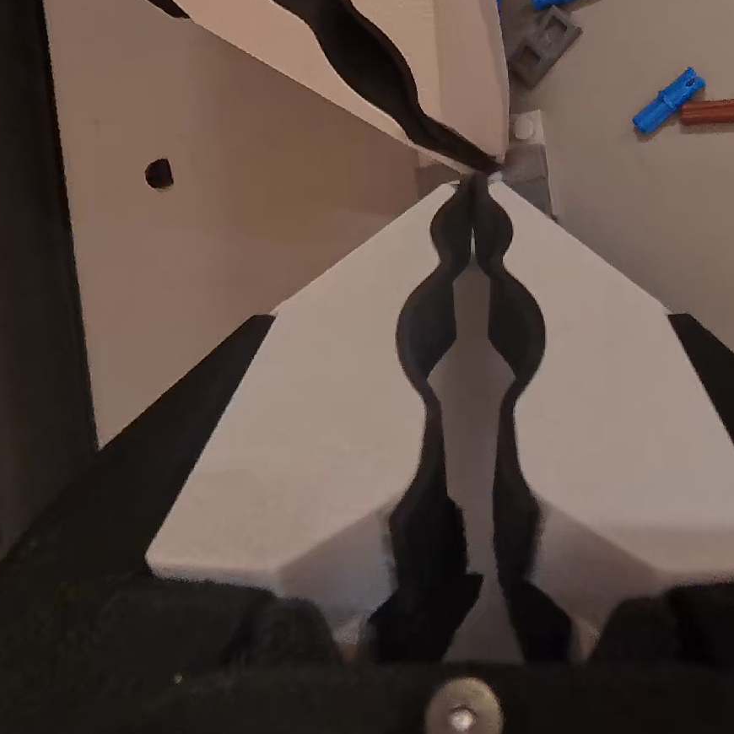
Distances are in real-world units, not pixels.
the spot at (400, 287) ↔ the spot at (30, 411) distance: 18 cm.
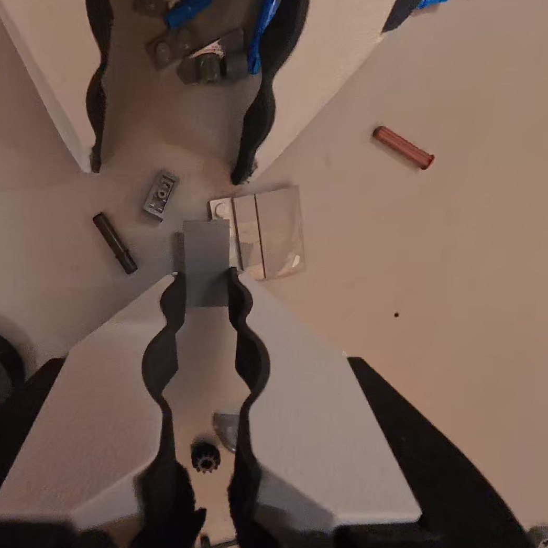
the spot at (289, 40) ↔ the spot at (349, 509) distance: 10 cm.
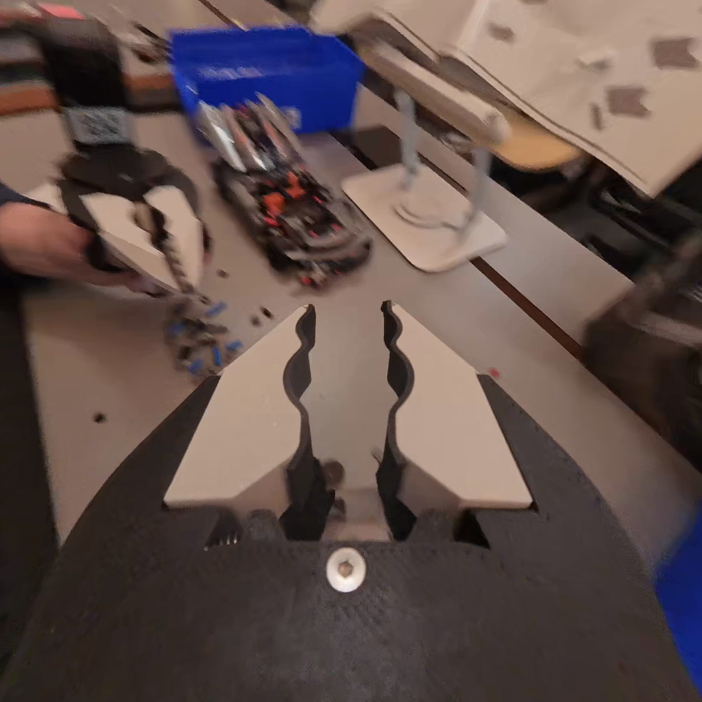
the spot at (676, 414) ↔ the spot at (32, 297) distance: 67 cm.
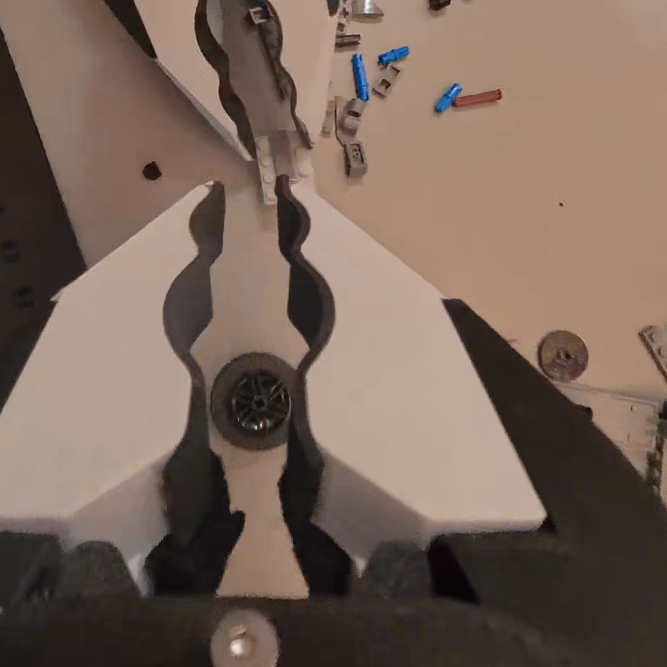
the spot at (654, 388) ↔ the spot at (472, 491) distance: 28 cm.
